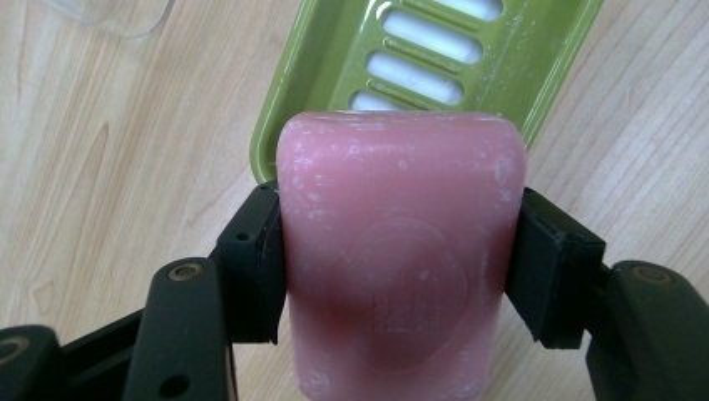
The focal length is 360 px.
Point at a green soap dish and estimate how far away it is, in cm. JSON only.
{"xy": [382, 54], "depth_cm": 14.4}
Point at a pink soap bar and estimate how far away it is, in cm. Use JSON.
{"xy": [402, 179], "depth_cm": 7.2}
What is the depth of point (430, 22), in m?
0.140
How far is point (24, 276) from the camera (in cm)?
19.5
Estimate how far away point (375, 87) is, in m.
0.146
